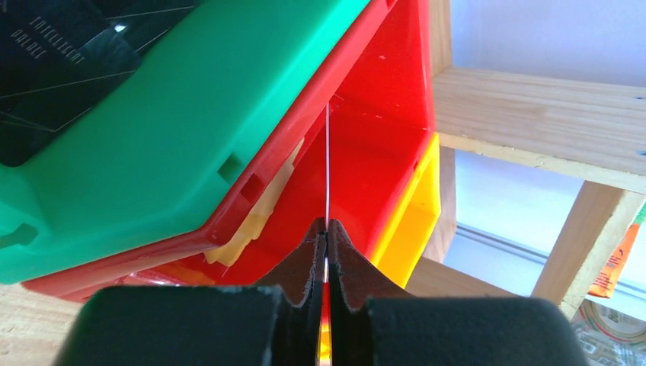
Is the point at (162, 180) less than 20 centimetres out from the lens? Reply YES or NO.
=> YES
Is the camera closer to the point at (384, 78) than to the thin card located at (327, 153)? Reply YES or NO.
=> YES
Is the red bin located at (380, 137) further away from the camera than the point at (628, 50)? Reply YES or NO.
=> NO
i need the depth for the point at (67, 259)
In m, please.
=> 0.083 metres
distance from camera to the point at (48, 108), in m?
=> 0.101 metres
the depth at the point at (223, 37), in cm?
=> 10.7 centimetres
